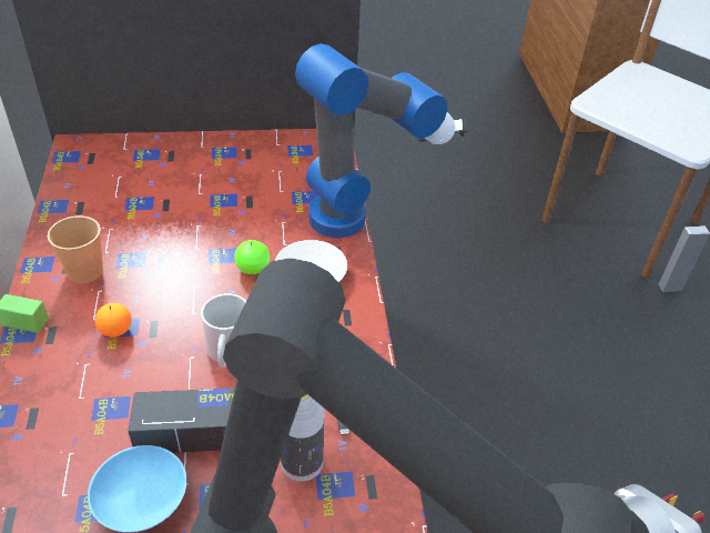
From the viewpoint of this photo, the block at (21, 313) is 132 cm away.
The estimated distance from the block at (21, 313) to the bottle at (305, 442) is 58 cm.
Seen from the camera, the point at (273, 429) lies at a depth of 78 cm.
